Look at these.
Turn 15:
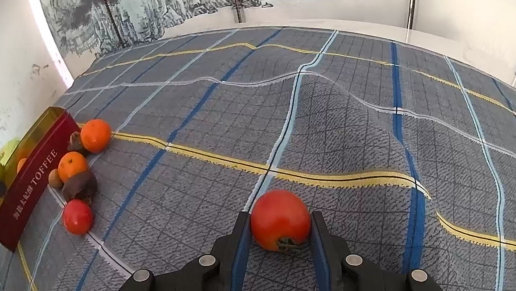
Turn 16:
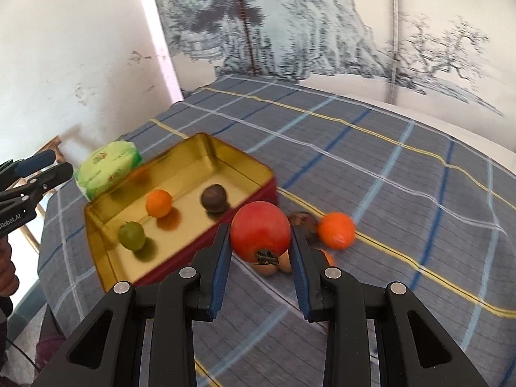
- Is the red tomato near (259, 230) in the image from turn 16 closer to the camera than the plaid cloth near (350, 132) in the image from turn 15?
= Yes
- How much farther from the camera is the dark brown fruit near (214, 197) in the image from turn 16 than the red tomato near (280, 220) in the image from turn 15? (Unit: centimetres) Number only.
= 17.5
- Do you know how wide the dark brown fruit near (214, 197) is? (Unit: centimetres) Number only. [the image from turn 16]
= 3.5
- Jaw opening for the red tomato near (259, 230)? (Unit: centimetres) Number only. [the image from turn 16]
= 3.0
